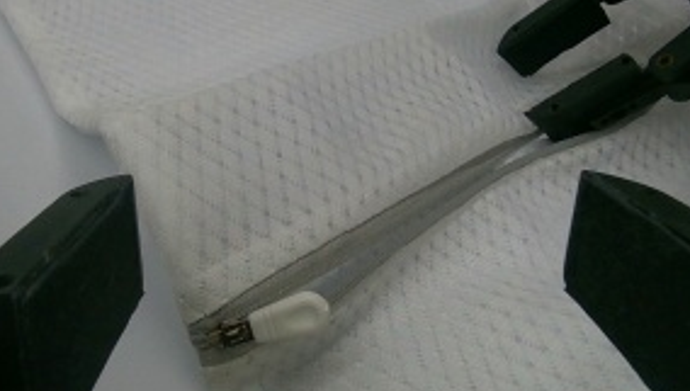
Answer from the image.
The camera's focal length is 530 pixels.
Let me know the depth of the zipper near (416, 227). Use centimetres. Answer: 18.2 centimetres
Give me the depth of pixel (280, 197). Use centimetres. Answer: 16.1 centimetres
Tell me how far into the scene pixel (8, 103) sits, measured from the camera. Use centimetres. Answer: 20.5 centimetres
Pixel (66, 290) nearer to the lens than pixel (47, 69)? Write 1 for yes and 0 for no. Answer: 1
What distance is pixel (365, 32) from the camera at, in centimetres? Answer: 25.8 centimetres
